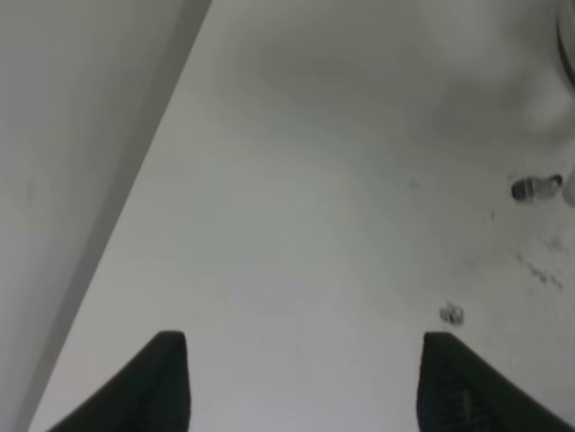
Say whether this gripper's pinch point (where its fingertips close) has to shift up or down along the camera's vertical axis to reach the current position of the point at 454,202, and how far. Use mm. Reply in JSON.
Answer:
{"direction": "up", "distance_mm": 38}

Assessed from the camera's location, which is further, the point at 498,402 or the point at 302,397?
the point at 302,397

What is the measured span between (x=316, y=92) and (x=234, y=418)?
202 mm

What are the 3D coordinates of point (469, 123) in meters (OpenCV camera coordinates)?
(0.080, -0.044, 0.249)

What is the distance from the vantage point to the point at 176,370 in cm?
10.8

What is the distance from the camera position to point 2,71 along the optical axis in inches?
11.33

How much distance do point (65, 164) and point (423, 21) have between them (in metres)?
0.240

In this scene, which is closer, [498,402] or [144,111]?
[498,402]

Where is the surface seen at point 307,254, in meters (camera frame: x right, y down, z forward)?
(0.008, 0.019, 0.299)

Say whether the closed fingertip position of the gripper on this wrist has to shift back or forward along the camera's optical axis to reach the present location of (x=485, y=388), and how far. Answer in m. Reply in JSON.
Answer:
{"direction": "back", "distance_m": 0.029}

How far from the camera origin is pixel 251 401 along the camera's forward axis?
13.02 inches

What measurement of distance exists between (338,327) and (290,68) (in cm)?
14.1

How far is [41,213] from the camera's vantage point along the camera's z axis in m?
0.373

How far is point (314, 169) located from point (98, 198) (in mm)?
181

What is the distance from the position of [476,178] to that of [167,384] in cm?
18.8

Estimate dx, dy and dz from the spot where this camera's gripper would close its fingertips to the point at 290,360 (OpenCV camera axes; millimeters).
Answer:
(-5, 50, 189)

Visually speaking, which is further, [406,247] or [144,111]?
[144,111]

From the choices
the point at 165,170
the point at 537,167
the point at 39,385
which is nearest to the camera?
the point at 537,167

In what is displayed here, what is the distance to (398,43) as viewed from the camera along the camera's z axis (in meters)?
0.262

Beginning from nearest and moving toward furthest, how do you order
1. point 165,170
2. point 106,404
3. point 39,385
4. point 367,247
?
point 106,404, point 367,247, point 165,170, point 39,385

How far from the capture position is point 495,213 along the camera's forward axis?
0.808 ft

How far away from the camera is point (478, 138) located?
0.247 m

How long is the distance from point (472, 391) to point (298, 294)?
0.699 feet

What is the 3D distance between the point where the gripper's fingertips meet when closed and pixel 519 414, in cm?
4.9

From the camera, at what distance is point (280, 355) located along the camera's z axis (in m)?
0.316

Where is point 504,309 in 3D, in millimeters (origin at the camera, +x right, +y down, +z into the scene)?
(95, 40, 248)

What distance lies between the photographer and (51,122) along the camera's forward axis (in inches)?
13.08
